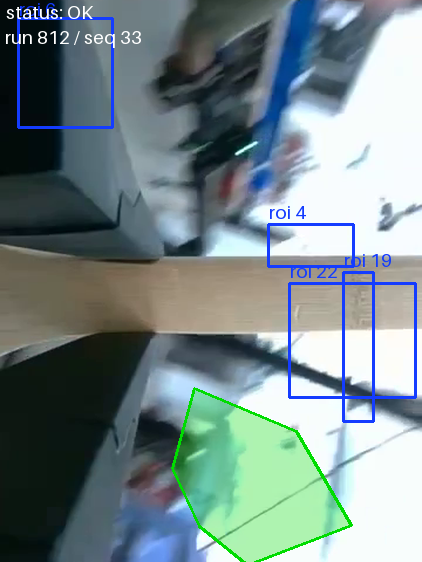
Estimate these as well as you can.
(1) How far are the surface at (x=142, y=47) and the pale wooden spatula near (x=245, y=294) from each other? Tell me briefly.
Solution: My estimate is 9.5 ft.
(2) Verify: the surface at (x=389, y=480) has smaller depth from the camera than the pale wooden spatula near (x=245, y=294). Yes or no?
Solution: No
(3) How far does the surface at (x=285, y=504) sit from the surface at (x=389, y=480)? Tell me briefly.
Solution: Somewhere around 2.7 ft.
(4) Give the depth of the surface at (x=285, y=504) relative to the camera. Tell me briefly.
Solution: It's 10.0 ft away.
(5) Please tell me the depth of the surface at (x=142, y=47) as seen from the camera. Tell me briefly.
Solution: Roughly 8.1 ft.
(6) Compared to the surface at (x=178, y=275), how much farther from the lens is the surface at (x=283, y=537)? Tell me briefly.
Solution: It's 8.7 ft deeper.
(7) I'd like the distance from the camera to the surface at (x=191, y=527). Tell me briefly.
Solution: I'd say 4.2 ft.
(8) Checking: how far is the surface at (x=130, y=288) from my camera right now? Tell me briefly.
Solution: It's 0.3 ft away.
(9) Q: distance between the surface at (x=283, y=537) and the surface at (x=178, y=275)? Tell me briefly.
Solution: Around 10.7 ft.
